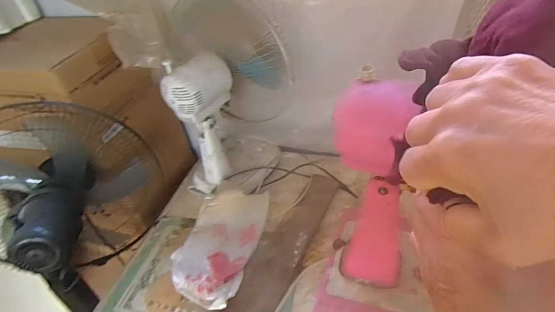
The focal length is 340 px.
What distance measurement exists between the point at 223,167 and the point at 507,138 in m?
0.763

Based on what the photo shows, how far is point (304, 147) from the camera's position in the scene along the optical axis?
0.941 m

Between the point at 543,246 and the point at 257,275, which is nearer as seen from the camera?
the point at 543,246

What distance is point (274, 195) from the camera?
0.841 meters

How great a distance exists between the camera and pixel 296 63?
2.782ft

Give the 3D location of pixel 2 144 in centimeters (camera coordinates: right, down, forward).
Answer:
(-73.6, -3.2, 95.9)

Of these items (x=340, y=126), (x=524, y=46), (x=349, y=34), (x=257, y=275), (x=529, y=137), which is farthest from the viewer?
(x=349, y=34)

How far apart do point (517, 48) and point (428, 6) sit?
584 mm

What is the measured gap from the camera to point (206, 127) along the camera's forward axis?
800mm

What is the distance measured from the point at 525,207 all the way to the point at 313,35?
2.372 feet

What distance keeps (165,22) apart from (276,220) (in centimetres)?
57.1

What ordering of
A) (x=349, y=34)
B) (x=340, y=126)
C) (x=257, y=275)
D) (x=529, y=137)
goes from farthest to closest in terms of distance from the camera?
(x=349, y=34)
(x=257, y=275)
(x=340, y=126)
(x=529, y=137)

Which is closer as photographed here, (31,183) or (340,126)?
(340,126)

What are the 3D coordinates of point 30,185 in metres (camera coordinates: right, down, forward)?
(-0.571, 0.067, 0.830)

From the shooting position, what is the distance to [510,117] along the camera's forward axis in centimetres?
14.5

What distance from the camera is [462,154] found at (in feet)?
0.492

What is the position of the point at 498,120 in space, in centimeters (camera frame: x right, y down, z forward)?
(9.7, -1.6, 14.6)

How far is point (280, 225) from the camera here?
2.574 ft

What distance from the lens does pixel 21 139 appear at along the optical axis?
102.8 cm

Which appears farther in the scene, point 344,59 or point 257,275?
point 344,59

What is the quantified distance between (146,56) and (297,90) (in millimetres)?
363

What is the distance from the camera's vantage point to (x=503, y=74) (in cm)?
15.5

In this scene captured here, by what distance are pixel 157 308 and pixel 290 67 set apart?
0.551 m
